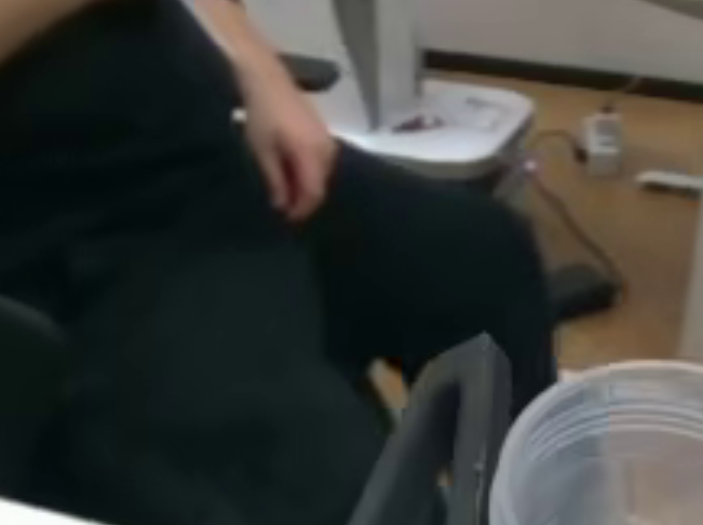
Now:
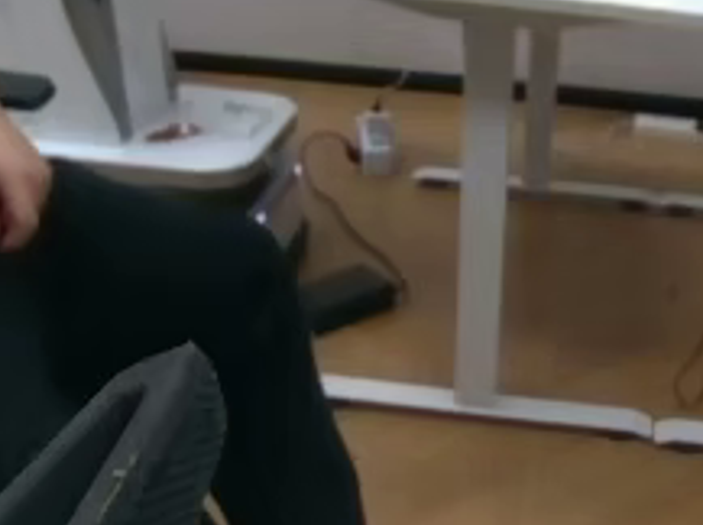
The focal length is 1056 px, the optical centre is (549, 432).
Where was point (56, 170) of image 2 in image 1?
[339, 147]
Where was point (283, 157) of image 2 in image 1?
[517, 153]
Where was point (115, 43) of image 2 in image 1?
[374, 37]
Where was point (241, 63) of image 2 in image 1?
[478, 63]
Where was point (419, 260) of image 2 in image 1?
[640, 262]
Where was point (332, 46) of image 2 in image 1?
[564, 49]
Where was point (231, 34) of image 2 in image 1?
[469, 34]
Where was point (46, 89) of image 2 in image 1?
[332, 72]
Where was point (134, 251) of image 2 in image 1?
[404, 230]
